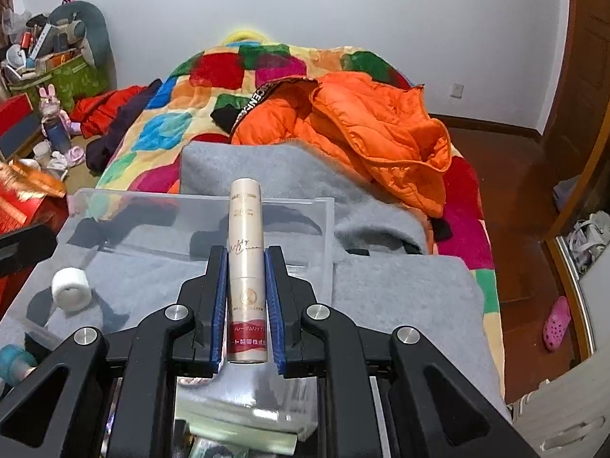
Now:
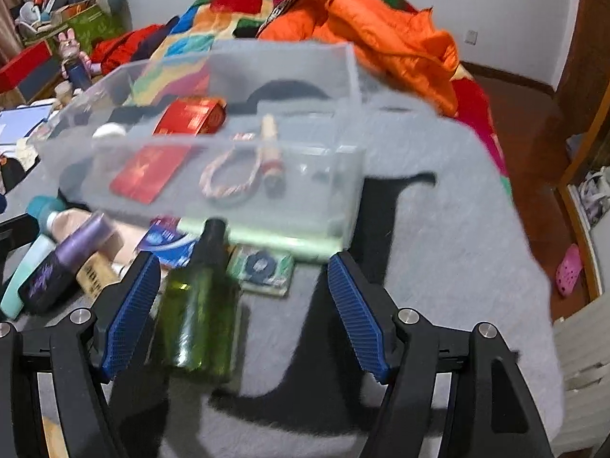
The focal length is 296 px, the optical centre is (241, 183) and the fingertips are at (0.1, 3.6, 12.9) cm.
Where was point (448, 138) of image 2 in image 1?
[432, 283]
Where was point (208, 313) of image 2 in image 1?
out of view
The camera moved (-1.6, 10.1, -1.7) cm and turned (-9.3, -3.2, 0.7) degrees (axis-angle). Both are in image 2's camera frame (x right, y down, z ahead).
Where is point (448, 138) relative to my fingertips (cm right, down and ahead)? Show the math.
Same point in image 1: (432, 283)
Lens distortion: too large to triangulate
Depth by eye ≈ 23.6 cm
Right of the camera ≈ 20.4 cm
Down from the camera ≈ -4.4 cm
From the fingertips = (right, down, depth) - fingertips = (20.4, -4.4, 23.6) - (0.1, 3.6, 12.9) = (20.3, -8.0, 10.7) cm
Between the fingers? no
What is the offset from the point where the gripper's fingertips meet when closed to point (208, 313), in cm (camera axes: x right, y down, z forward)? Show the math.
Same point in image 1: out of view, so can't triangulate
Depth by eye ≈ 12.3 cm
Right of the camera ≈ -1.5 cm
Down from the camera ≈ 5.9 cm
From the fingertips = (right, down, depth) - fingertips = (-1.5, 5.9, 12.3) - (0.1, 3.6, 12.9) = (-1.6, 2.3, -0.6) cm
Between the fingers? no
